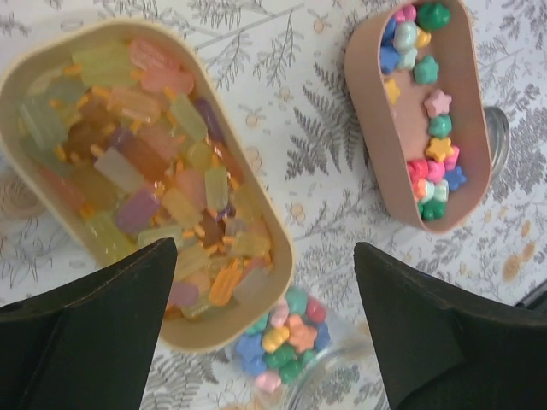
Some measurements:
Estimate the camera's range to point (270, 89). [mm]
240 mm
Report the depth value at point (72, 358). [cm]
7.2 cm
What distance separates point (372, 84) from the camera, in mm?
236 mm
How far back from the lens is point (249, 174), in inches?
8.1 in
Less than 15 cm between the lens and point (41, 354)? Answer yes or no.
Yes
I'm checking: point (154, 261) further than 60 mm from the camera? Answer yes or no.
Yes
